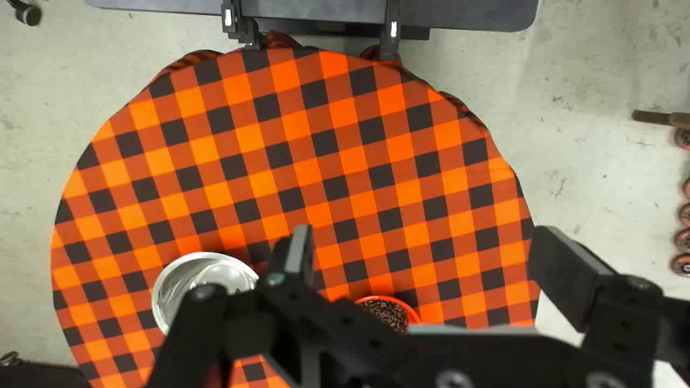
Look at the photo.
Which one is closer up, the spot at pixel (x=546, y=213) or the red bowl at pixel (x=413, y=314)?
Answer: red bowl at pixel (x=413, y=314)
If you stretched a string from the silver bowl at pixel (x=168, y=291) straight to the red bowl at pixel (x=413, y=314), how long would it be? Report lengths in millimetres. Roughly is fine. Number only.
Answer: 432
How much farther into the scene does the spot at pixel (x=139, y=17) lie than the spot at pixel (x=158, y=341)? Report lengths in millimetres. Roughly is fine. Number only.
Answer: 535
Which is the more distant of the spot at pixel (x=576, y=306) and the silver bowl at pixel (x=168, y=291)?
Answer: silver bowl at pixel (x=168, y=291)
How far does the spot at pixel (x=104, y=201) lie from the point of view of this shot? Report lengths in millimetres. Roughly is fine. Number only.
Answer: 701
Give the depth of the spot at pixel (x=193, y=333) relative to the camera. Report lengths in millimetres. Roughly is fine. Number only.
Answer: 91
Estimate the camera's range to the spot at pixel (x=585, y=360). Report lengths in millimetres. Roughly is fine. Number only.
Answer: 78
